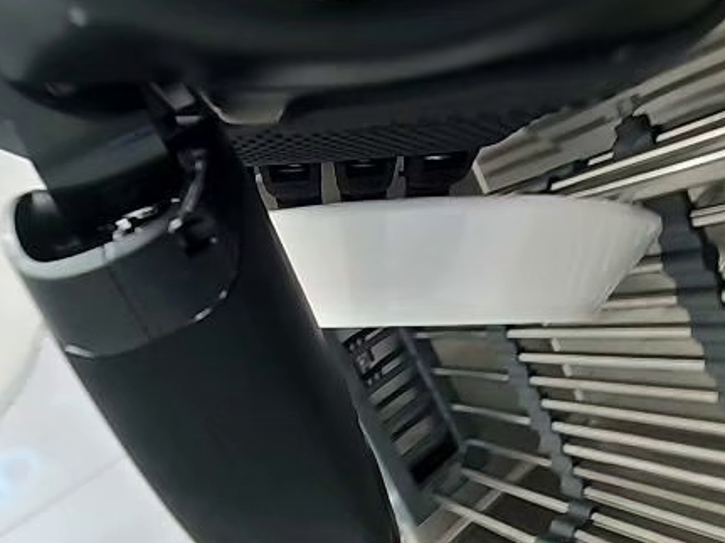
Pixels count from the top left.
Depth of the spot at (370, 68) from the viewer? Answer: The spot at (370, 68) sits about 5.0 cm away.
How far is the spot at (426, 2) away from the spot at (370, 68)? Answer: roughly 0.7 cm
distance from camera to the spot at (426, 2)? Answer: I'd say 4.6 cm.
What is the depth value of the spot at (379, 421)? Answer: Close to 33.6 cm.
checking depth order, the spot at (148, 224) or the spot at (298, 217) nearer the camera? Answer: The spot at (148, 224) is closest.
